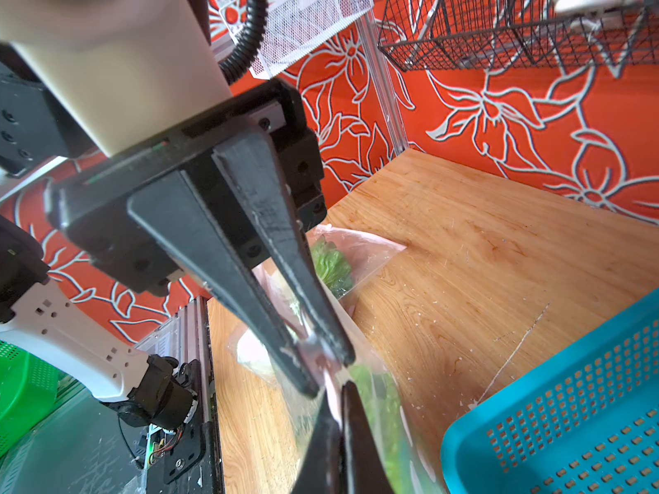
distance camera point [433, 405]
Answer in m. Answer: 0.362 metres
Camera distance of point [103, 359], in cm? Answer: 40.3 centimetres
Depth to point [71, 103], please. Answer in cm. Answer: 8.7 centimetres
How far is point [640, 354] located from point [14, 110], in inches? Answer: 21.0 inches
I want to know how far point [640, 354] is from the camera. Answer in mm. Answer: 251 millimetres
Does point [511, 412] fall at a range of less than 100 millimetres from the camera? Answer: no
